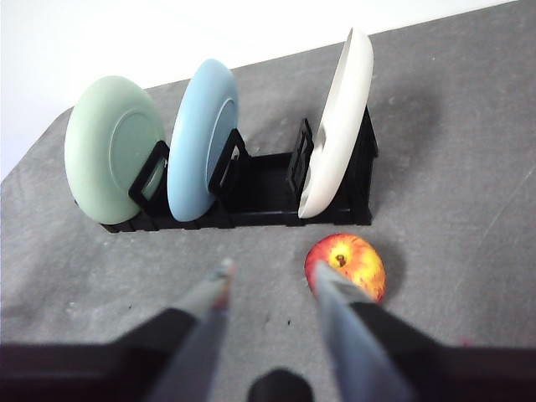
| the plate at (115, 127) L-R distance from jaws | 19.2 cm to the left |
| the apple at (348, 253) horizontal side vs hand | right |
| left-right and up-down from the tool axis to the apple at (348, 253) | 6.6 cm to the right; 9.2 cm down |
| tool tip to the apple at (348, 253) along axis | 17.7 cm |
